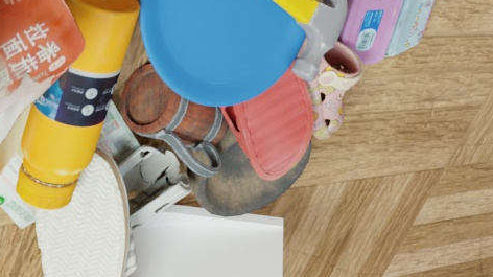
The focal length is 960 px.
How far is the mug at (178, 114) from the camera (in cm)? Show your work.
Edges: (120, 93), (221, 161)
Physical size ≈ 13.8 cm
Size in the image = sqrt((221 - 120)^2 + (161 - 93)^2) = 122 px
Distance from the camera = focal length * physical size / size in the image = 960 * 13.8 / 122 = 108.6 cm
